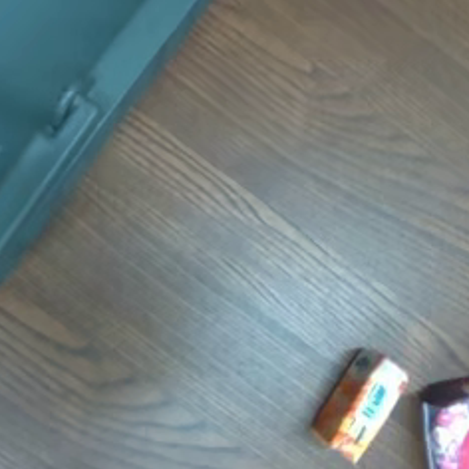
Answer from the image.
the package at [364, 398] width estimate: 4 cm
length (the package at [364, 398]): 7 cm
